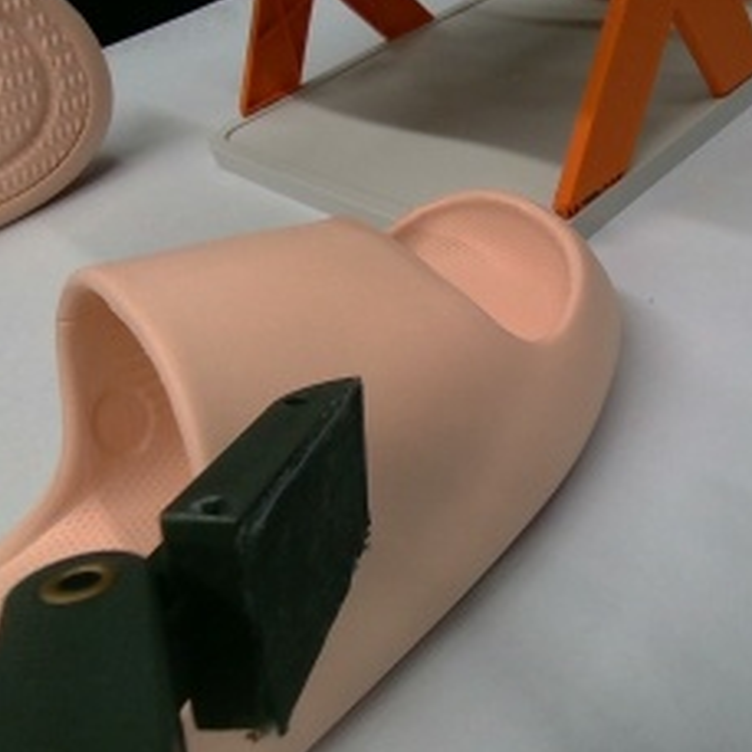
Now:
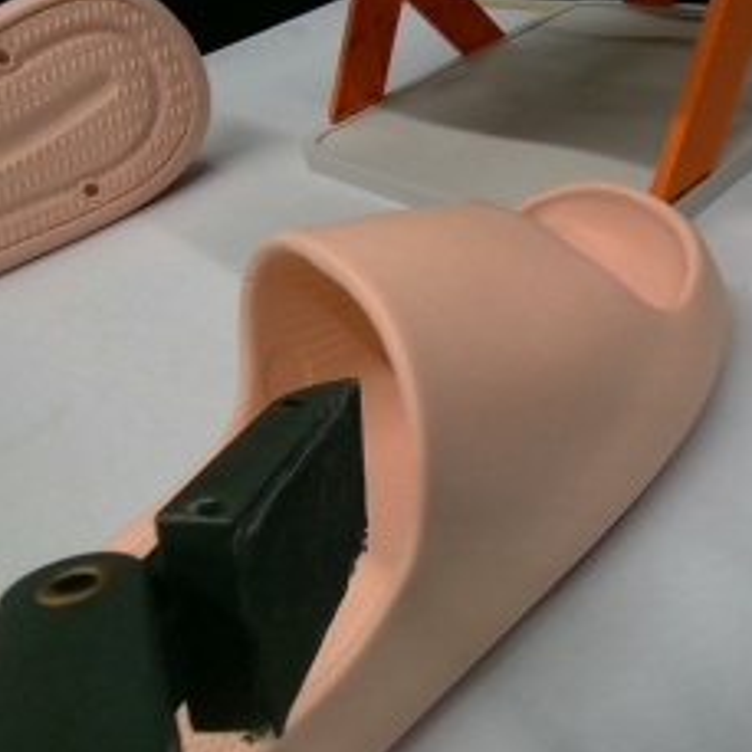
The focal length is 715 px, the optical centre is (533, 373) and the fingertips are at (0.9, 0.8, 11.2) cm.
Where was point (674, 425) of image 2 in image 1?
[556, 461]
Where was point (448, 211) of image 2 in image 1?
[295, 236]
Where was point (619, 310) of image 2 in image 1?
[479, 345]
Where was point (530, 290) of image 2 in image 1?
[369, 330]
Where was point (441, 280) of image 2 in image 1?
[257, 323]
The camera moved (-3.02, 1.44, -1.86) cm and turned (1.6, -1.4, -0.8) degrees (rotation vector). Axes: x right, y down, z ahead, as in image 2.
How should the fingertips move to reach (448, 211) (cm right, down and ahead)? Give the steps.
Match in image 1: (295, 236)
Lens distortion: small
Corrected for the turn = (295, 236) rotated by (-1.6, 1.4, 0.8) degrees = (317, 254)
Disparity in x = 317 - 448 = -131 px
Pixels from centre = 317 - 533 = -216 px
Depth = (focal length × move right - pixels from centre × move ahead) / disparity = (715 × (-3.02) - (-216) × (-1.86)) / (-131) = (-2159.3 - 401.76) / (-131) = -2561.06 / (-131) = 19.6 cm
Right of the camera = (x - centre x) × depth / focal length = (448 - 533) × 19.6 / 715 = -2.3 cm
Down from the camera = (y - centre y) × depth / focal length = (211 - 373) × 19.6 / 715 = -4.4 cm
From the fingertips = (right, down, depth) - fingertips = (-2.3, -4.4, 19.6) - (0.9, 0.8, 11.2) = (-3.2, -5.2, 8.4) cm
Between the fingers? no
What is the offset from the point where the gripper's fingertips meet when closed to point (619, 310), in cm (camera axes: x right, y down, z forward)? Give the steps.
Match in image 1: (479, 345)
Lens distortion: small
Corrected for the turn = (479, 345) rotated by (-1.6, 1.4, 0.8) degrees = (497, 364)
Disparity in x = 497 - 619 = -122 px
Pixels from centre = 497 - 533 = -36 px
Depth = (focal length × move right - pixels from centre × move ahead) / disparity = (715 × (-3.02) - (-36) × (-1.86)) / (-122) = (-2159.3 - 66.96) / (-122) = -2226.26 / (-122) = 18.2 cm
Right of the camera = (x - centre x) × depth / focal length = (619 - 533) × 18.2 / 715 = 2.2 cm
Down from the camera = (y - centre y) × depth / focal length = (310 - 373) × 18.2 / 715 = -1.6 cm
From the fingertips = (right, down, depth) - fingertips = (2.2, -1.6, 18.2) - (0.9, 0.8, 11.2) = (1.3, -2.4, 7.0) cm
Between the fingers? no
